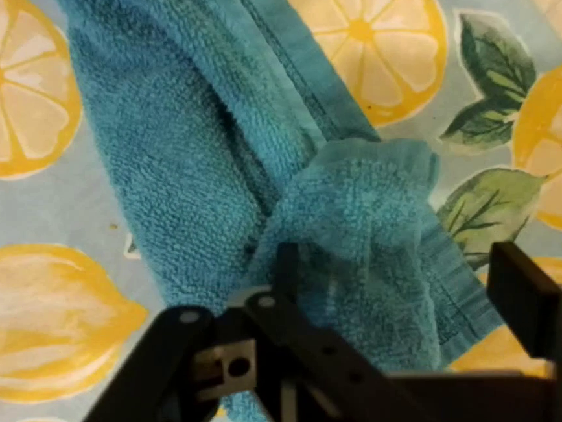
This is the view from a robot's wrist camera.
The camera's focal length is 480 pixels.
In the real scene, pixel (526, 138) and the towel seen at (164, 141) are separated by 0.152 m, point to point.
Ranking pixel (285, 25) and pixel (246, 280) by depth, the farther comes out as pixel (285, 25).
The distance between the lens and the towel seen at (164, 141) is 0.173 m.
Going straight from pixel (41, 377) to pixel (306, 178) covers 0.143 m.
